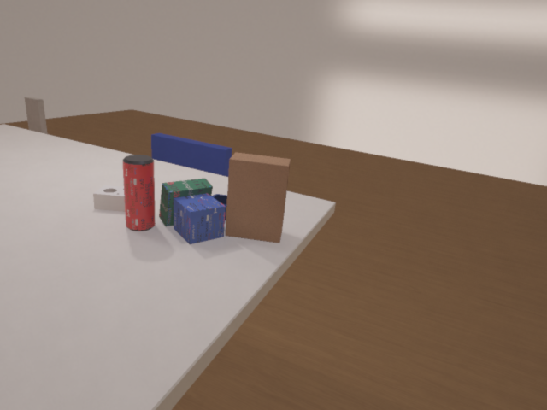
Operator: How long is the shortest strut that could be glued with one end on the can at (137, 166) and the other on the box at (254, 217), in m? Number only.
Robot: 0.135
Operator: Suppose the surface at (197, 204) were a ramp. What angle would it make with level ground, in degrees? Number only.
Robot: 0
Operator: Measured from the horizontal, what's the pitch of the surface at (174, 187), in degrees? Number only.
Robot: 15
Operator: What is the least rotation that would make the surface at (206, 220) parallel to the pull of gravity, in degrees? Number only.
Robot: 0
